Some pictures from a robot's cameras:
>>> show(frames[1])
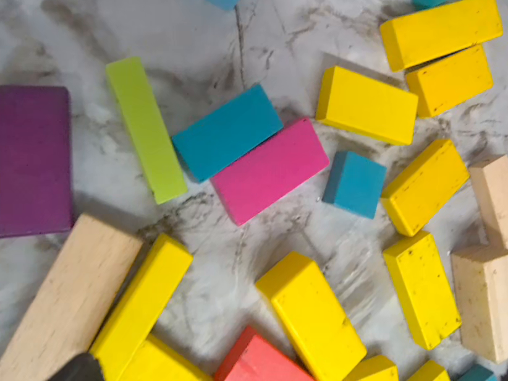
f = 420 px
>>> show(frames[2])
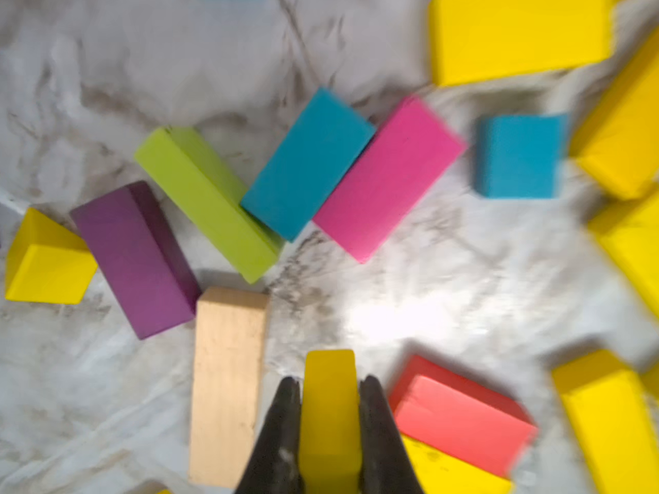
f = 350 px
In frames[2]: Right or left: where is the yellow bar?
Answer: right
